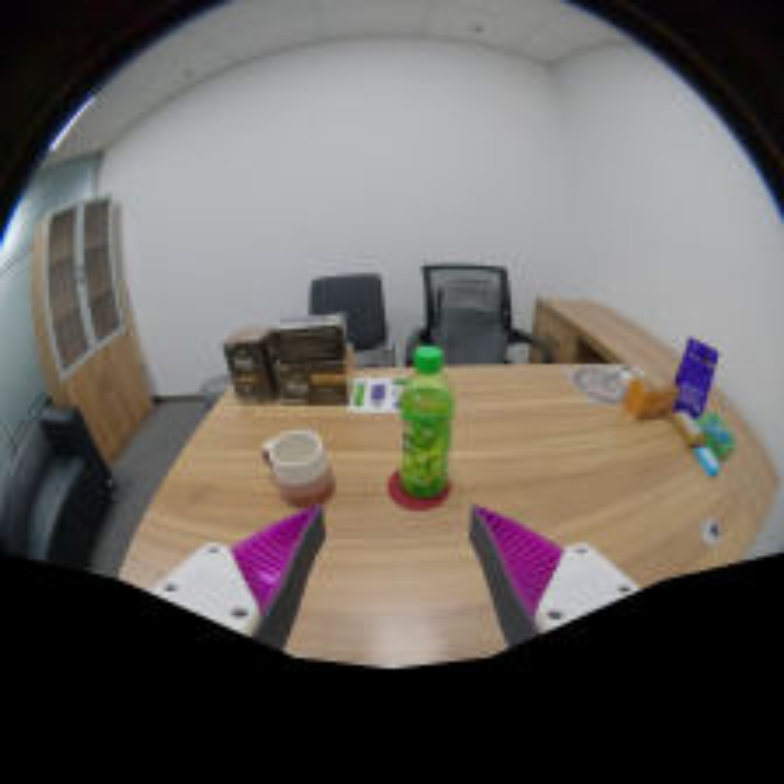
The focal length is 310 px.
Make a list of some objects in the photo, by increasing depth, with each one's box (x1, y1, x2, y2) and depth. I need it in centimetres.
1. green plastic bottle: [399, 346, 455, 497]; 33.0 cm
2. red round coaster: [388, 469, 452, 511]; 41.2 cm
3. white mug: [262, 430, 336, 508]; 43.0 cm
4. dark brown box: [273, 312, 346, 364]; 54.0 cm
5. dark brown box: [224, 326, 276, 402]; 55.8 cm
6. dark brown box: [273, 343, 354, 406]; 58.2 cm
7. wooden cabinet: [528, 301, 616, 364]; 110.8 cm
8. black office chair: [406, 266, 553, 368]; 124.4 cm
9. black office chair: [308, 273, 396, 368]; 146.6 cm

